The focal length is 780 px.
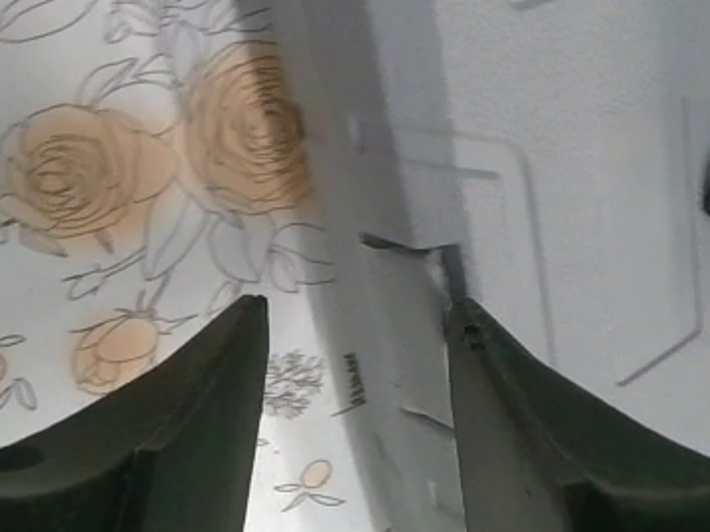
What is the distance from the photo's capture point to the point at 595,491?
0.201 feet

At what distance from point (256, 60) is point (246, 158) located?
0.069 feet

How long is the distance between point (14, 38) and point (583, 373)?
0.436 ft

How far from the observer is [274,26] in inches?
6.33

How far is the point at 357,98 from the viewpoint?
0.137 meters

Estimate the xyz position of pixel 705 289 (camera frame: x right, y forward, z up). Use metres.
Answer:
(0.086, 0.189, -0.006)

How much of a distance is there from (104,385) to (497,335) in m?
0.087

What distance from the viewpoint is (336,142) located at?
0.497 feet

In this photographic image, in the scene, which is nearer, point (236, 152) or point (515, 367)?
point (515, 367)

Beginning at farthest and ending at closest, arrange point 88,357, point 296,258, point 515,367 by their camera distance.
point 296,258 → point 88,357 → point 515,367

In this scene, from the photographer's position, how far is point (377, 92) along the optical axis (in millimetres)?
131

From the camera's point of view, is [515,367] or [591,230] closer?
[515,367]

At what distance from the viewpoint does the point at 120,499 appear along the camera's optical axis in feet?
0.223

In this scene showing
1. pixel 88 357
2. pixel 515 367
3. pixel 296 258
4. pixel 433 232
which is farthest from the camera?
pixel 296 258

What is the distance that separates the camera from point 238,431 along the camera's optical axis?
125mm

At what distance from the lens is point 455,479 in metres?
0.162

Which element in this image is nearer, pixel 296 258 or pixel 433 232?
pixel 433 232

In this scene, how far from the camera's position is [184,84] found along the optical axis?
0.157 metres

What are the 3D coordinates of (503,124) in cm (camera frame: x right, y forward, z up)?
(2.7, 13.9, 2.6)

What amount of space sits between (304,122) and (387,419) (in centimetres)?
7.2

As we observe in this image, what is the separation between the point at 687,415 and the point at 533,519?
137 millimetres

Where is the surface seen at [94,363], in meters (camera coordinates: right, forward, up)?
(-0.054, 0.163, -0.020)

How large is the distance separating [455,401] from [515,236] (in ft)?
0.109
